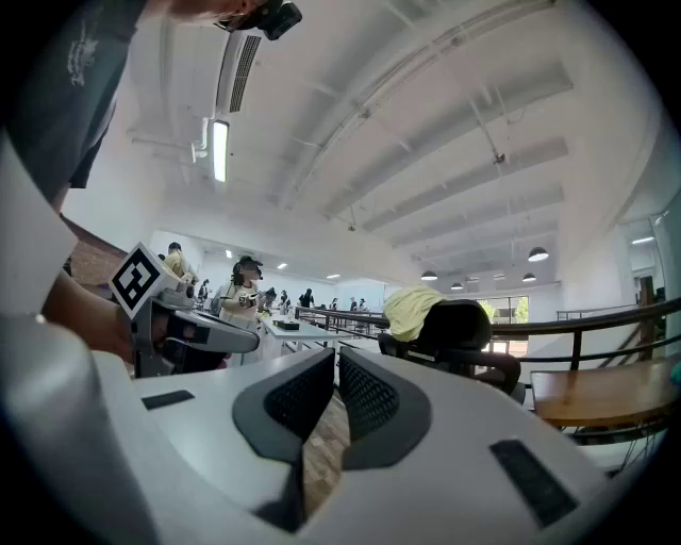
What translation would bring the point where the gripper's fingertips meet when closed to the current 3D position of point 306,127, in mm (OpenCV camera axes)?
(-509, -2209, 1828)

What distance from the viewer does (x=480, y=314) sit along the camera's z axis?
0.336m

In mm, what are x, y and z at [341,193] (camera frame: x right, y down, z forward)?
(-2, -1855, 3681)

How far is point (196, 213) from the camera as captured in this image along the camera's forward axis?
304.9 cm

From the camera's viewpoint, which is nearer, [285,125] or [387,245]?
[285,125]

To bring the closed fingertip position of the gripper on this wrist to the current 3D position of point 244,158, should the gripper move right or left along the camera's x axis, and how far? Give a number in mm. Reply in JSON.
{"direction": "left", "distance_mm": 1838}

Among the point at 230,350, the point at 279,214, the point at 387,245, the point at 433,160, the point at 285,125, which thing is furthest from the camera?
the point at 387,245

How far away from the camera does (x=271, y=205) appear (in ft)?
12.990

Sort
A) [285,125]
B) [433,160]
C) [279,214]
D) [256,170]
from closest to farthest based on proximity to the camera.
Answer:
[285,125]
[433,160]
[256,170]
[279,214]

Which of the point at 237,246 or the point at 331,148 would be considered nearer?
the point at 331,148

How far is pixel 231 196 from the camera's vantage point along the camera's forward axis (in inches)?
135.59

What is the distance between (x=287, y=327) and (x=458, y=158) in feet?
13.287

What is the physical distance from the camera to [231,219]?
3507 mm

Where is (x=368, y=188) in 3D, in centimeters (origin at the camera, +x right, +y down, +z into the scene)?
(60.5, -177.0, 328.1)

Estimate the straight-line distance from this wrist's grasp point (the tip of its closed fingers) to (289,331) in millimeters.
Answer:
2027

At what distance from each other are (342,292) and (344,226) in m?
2.424

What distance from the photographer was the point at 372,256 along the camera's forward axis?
5590 millimetres

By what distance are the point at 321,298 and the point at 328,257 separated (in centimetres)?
193.2

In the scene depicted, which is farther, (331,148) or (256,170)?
(256,170)

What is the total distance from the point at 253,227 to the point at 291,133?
8.289 ft

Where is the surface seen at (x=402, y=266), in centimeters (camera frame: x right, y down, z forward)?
(247.2, -11.8, 620.1)

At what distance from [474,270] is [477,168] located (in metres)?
4.610

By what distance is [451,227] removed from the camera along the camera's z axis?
4208 mm

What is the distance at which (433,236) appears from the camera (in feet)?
15.463

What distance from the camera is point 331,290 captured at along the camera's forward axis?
6.175 m

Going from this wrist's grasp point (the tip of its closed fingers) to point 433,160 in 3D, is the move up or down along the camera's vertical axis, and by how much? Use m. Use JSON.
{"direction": "up", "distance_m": 2.133}

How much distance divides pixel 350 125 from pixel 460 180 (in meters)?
2.643
